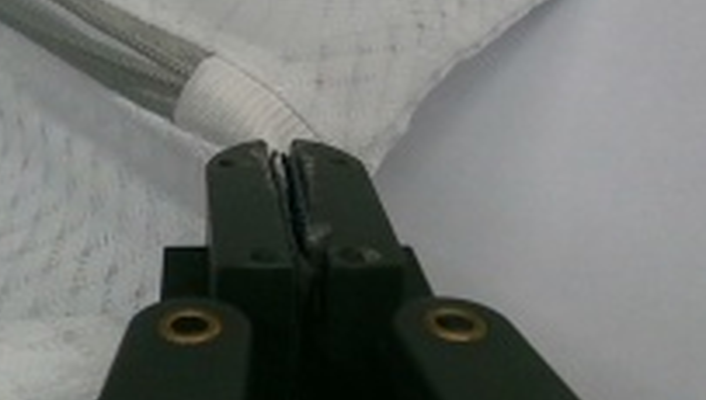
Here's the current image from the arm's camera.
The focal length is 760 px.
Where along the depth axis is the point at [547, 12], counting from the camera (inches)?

8.8 in.

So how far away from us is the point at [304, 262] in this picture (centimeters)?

8.3 cm.

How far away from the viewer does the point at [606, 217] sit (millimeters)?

182 mm.

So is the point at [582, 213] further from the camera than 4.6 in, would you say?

Yes.

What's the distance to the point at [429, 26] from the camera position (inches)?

8.2 in.

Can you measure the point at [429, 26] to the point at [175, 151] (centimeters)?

8.2 cm.

